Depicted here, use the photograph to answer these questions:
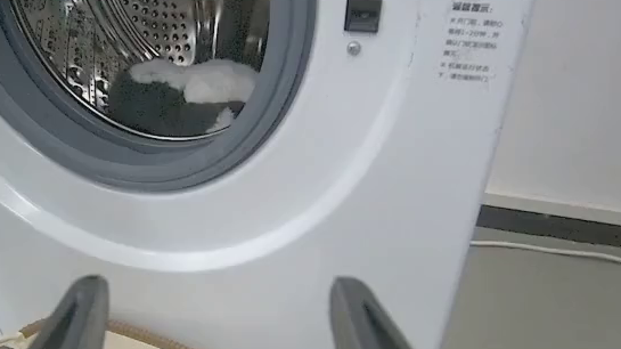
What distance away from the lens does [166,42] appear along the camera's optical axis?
2.584ft

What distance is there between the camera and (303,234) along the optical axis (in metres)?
0.465

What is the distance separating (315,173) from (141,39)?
402 mm

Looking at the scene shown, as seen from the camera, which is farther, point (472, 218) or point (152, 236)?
point (152, 236)

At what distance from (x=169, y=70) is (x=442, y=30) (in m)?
0.369

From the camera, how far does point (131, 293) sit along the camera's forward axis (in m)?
0.552

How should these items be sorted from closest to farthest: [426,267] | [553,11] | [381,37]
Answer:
[381,37], [426,267], [553,11]

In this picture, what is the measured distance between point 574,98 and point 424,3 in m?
0.627

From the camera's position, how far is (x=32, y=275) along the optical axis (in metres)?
0.586

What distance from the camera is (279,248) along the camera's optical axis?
477mm

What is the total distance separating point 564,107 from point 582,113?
0.086 feet

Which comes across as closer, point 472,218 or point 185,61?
point 472,218

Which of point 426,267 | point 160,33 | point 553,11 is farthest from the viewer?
point 553,11

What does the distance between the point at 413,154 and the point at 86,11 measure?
42.9cm

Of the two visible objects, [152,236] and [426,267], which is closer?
[426,267]

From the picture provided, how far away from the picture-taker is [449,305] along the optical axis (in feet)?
1.523

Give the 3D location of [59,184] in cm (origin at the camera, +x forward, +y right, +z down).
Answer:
(53.2, -25.1, 0.7)

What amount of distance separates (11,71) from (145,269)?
9.14 inches

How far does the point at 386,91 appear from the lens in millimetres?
413

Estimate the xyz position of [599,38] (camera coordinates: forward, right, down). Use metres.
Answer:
(0.869, 0.385, -0.179)

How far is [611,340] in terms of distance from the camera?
81.3 centimetres

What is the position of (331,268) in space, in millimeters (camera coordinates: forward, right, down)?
(474, 16, 79)

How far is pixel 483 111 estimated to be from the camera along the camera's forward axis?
38.6cm
